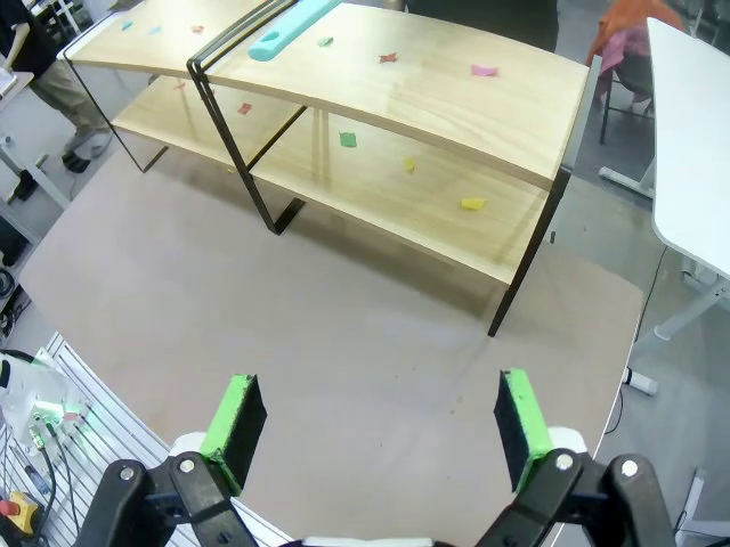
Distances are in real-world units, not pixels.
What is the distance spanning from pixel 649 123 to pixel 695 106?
142.7 cm

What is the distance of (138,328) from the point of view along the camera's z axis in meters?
0.654

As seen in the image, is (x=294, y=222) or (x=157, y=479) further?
(x=294, y=222)

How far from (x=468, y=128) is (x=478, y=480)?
1.448 ft

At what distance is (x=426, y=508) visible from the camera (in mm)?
490

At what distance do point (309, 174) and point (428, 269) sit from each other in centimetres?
23.9

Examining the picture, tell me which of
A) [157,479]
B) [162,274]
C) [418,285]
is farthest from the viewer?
[162,274]

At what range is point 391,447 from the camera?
534 millimetres

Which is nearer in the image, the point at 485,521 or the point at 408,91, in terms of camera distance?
the point at 408,91

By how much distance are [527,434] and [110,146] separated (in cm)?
293.8

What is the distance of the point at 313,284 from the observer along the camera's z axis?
65.8 cm

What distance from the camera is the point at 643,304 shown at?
56.46 inches

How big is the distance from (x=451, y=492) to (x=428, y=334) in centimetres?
23.3

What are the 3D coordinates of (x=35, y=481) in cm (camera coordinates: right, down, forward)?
(-75.8, 46.0, 64.6)

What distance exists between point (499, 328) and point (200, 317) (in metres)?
0.481

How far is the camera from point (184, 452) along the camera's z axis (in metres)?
0.095

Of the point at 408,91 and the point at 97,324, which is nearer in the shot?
the point at 408,91

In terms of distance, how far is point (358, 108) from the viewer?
34.7 centimetres

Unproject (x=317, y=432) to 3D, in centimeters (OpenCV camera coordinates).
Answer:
(-6.5, 21.2, 55.2)

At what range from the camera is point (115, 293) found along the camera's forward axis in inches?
27.22

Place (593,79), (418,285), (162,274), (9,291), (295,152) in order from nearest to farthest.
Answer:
(593,79), (295,152), (418,285), (162,274), (9,291)

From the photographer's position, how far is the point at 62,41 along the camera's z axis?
297.3cm

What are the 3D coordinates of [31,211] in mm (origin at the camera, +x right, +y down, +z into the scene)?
(-2280, -488, 2131)
